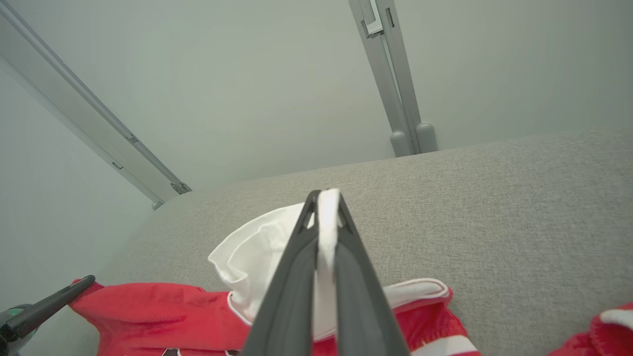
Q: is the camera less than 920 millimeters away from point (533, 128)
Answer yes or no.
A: Yes
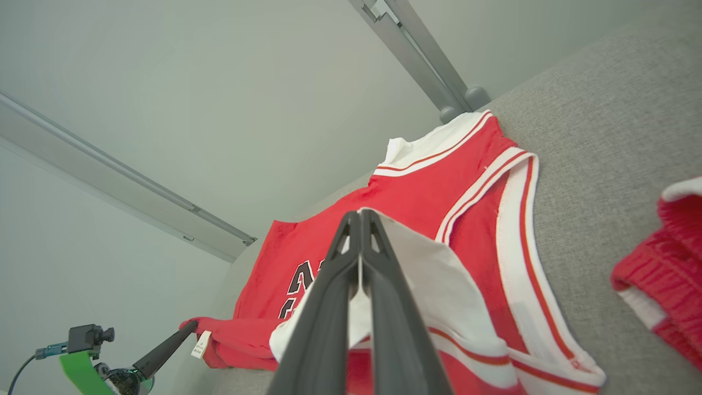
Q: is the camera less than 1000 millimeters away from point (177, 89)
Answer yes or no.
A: Yes
